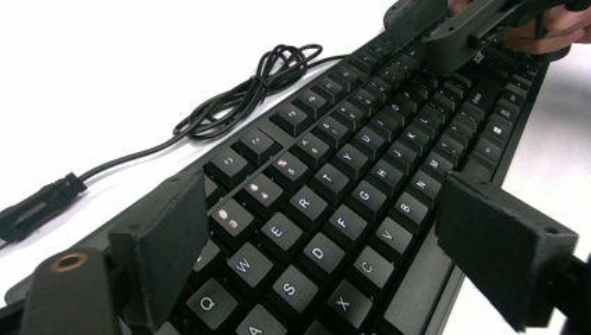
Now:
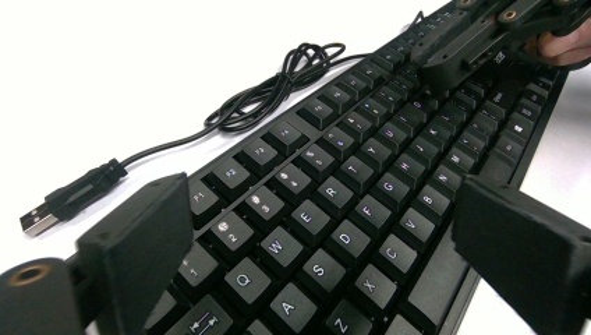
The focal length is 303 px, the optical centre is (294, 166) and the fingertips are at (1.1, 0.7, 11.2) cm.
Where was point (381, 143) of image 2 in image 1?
[357, 148]
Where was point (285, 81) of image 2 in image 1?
[258, 85]
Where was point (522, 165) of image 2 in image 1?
[501, 167]
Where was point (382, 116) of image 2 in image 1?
[359, 120]
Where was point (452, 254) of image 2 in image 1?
[430, 264]
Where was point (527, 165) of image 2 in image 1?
[507, 167]
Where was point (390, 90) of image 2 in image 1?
[368, 92]
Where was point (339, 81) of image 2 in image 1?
[314, 85]
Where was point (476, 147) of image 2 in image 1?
[455, 150]
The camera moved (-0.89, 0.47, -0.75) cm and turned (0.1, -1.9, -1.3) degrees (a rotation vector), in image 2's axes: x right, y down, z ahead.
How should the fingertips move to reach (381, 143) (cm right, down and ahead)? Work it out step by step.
Match in image 1: (357, 148)
Lens distortion: small
With the camera's turn undone = (357, 148) rotated by (-0.1, 1.9, 1.3) degrees = (368, 150)
Shift in x = 368 − 381 = -13 px
Pixels from centre = 368 − 294 = 74 px
Depth = (focal length × move right − pixels from centre × move ahead) / shift = (303 × (-0.89) − 74 × (-0.75)) / (-13) = (-269.67 − (-55.5)) / (-13) = -214.17 / (-13) = 16.5 cm
Right of the camera = (x − centre x) × depth / focal length = (381 − 294) × 16.5 / 303 = 4.7 cm
Down from the camera = (y − centre y) × depth / focal length = (143 − 166) × 16.5 / 303 = -1.3 cm
Offset = (right, down, depth) − fingertips = (4.7, -1.3, 16.5) − (1.1, 0.7, 11.2) = (3.6, -2.0, 5.3) cm
Between the fingers? no
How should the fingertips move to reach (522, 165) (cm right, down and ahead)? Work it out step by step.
Match in image 1: (501, 167)
Lens distortion: small
With the camera's turn undone = (501, 167) rotated by (-0.1, 1.9, 1.3) degrees = (516, 172)
Shift in y = 172 − 165 = 7 px, too small to triangulate
Estimated depth ≈ 18.2 cm
Right of the camera ≈ 13.9 cm
Down from the camera ≈ -0.1 cm
Offset = (right, down, depth) − fingertips = (13.9, -0.1, 18.2) − (1.1, 0.7, 11.2) = (12.8, -0.8, 7.0) cm
Between the fingers? no
